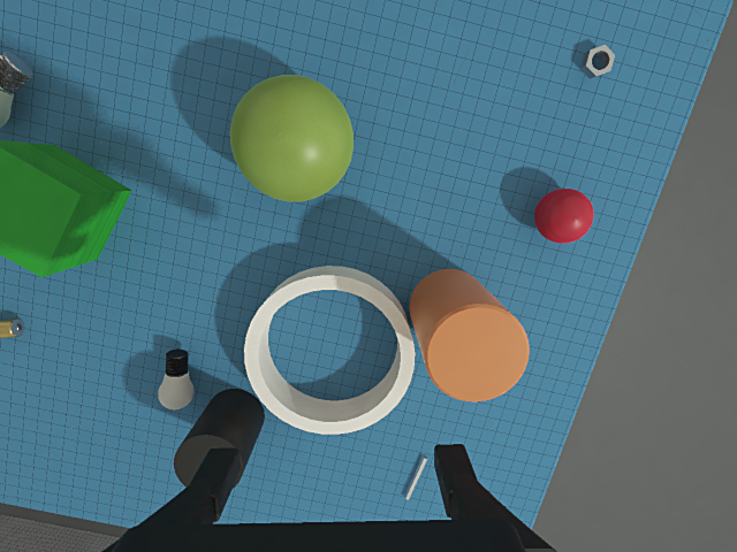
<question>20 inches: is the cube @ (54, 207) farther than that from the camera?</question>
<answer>no</answer>
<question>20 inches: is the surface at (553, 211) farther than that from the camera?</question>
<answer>no</answer>
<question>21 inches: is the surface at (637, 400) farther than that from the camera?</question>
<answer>yes</answer>
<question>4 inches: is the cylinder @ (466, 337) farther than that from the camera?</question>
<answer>yes</answer>
